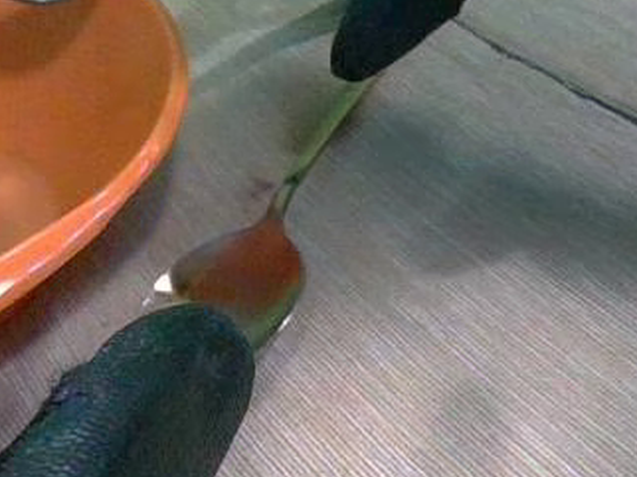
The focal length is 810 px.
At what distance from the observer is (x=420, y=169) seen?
0.27 metres

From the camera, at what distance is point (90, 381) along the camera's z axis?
0.255 ft

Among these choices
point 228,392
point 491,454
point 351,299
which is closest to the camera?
point 228,392

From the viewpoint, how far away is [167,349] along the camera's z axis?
83 millimetres

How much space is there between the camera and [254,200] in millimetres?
272

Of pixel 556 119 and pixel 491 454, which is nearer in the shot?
pixel 491 454

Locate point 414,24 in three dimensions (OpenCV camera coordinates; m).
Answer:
(0.025, -0.054, 0.207)

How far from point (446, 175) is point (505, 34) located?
8.2cm

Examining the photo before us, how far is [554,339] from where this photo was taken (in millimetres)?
216

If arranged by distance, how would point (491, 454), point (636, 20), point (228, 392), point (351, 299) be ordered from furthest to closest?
1. point (636, 20)
2. point (351, 299)
3. point (491, 454)
4. point (228, 392)

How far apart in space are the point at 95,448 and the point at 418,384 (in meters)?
0.15

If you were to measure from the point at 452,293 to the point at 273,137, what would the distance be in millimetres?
96

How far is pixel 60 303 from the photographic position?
25.6 cm

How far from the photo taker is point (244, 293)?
0.24 meters

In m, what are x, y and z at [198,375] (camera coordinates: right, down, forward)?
(-0.012, 0.014, 0.085)

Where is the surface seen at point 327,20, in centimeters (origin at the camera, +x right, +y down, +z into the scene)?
(0.5, -8.9, 33.7)

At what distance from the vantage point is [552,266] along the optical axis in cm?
23.3

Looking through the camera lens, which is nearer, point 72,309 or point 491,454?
point 491,454

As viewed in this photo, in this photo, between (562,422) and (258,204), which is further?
(258,204)

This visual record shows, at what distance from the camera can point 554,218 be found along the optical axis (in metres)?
0.25

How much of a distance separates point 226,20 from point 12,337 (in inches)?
6.37

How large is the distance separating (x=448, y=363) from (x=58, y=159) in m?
0.15

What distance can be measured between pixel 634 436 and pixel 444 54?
0.562 feet
